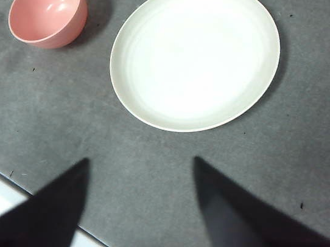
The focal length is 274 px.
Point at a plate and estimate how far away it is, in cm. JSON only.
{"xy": [195, 55], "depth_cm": 34.9}
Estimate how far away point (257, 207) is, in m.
0.080
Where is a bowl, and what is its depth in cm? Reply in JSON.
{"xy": [48, 10], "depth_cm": 44.7}
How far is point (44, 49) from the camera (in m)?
0.443
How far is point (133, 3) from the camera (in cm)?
41.8
